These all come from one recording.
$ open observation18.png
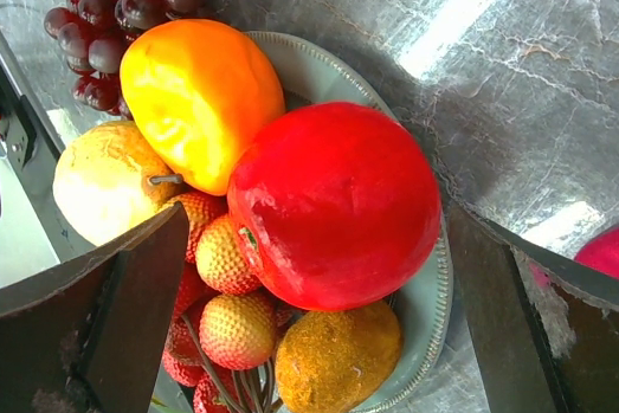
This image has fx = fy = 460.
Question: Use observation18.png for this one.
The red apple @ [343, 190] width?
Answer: I'd estimate 0.066m.

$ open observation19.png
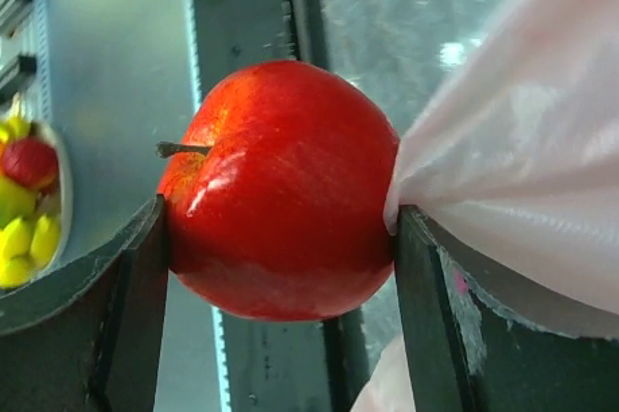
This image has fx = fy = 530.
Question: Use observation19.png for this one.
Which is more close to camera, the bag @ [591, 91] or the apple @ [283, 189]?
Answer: The apple is nearer the lens.

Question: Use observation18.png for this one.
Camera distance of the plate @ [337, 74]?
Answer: The depth is 0.207m.

